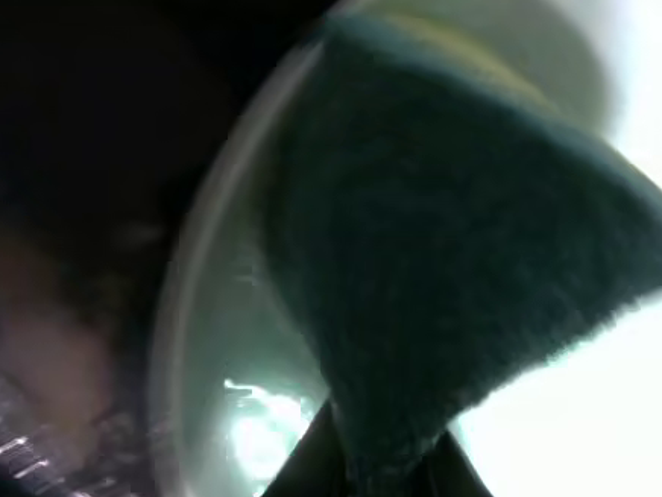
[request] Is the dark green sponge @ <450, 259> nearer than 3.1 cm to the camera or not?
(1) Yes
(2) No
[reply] (2)
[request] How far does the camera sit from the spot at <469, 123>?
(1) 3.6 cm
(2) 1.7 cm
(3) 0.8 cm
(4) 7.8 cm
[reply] (4)
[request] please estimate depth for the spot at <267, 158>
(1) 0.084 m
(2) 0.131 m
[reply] (1)
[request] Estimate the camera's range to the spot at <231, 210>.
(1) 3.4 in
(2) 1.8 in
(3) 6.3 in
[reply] (1)
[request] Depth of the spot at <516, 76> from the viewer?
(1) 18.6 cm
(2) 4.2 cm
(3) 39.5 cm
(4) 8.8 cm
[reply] (4)
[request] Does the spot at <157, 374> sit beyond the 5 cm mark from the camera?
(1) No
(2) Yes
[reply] (2)
